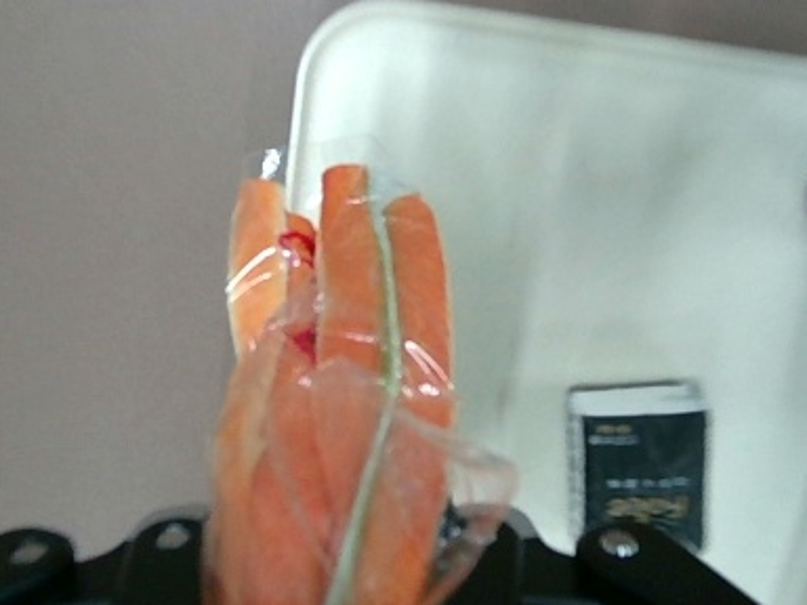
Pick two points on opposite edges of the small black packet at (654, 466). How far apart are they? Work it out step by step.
Actual size: about 5.5 cm
Opposite edges: (572, 466), (705, 466)
Size in pixels = 705 - 572 = 133 px
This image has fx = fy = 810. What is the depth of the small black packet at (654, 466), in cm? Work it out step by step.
Distance = focal length * actual size / size in pixels = 810 * 5.5 / 133 = 33.5 cm
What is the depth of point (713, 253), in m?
0.339
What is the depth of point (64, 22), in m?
0.316
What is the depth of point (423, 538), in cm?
10.2
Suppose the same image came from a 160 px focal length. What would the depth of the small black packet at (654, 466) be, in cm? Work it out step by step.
Distance = focal length * actual size / size in pixels = 160 * 5.5 / 133 = 6.6 cm
